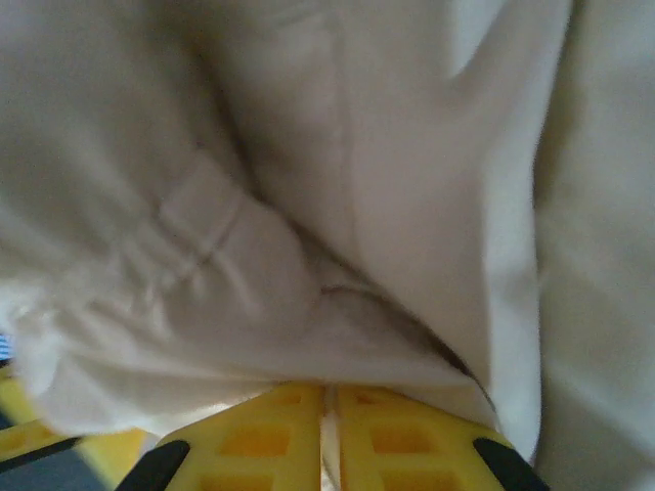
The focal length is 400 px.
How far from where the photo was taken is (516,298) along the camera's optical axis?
0.231 ft

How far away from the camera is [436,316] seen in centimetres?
7.7

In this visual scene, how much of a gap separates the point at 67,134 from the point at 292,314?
0.174 feet

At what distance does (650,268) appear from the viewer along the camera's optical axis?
6.0cm

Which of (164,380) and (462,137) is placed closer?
(462,137)

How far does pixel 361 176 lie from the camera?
74 mm

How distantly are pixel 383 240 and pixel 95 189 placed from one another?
0.054 metres

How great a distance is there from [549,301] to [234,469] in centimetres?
6.0

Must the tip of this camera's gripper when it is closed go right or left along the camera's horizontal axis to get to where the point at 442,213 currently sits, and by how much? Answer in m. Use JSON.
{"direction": "right", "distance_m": 0.019}

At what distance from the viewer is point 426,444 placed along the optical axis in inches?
2.60

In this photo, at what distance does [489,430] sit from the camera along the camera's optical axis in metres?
0.066

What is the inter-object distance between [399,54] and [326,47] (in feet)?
0.040

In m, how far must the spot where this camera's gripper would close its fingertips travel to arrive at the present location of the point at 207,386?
0.028

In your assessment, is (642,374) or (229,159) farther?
(229,159)

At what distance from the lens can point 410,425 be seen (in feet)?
0.228

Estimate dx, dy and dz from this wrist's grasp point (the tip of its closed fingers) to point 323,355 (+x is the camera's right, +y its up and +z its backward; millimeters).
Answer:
(-1, 14, 13)

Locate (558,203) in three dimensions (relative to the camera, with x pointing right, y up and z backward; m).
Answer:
(0.038, 0.007, -0.064)

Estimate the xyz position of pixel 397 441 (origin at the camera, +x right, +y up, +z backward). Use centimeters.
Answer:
(1.3, -3.4, -6.9)

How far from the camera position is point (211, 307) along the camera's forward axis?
0.081 meters

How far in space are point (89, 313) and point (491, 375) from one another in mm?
80

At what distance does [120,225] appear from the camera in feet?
0.252

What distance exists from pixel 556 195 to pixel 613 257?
13 mm

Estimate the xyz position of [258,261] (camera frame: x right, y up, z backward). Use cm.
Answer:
(-1.3, -0.3, -8.3)

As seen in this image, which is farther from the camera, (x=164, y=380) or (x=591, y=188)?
(x=164, y=380)
